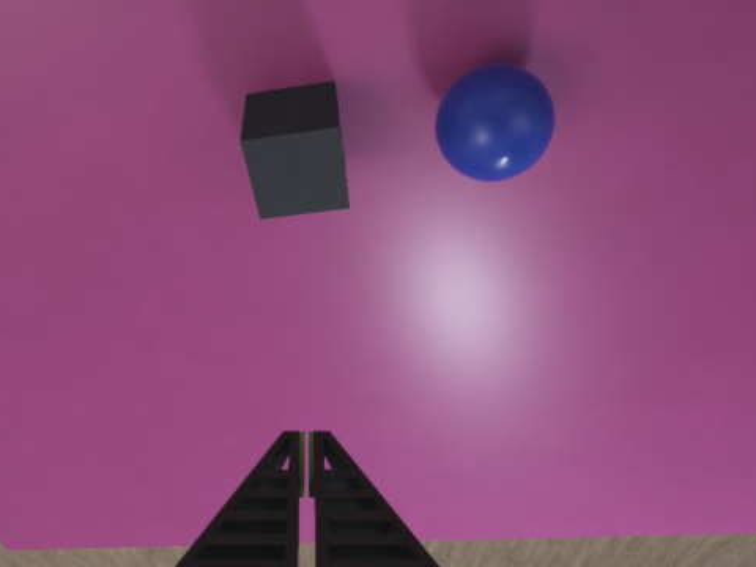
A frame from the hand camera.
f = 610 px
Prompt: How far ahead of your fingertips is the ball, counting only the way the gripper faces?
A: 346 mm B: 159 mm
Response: B

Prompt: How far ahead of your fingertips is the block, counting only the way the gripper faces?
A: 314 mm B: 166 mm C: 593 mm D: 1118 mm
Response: B

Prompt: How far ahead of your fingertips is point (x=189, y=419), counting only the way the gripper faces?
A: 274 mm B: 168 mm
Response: A

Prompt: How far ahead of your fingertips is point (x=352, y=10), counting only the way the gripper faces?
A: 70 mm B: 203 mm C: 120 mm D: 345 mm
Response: B

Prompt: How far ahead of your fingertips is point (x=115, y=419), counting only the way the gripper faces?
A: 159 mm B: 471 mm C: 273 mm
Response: C

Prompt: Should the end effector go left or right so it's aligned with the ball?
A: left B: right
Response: B

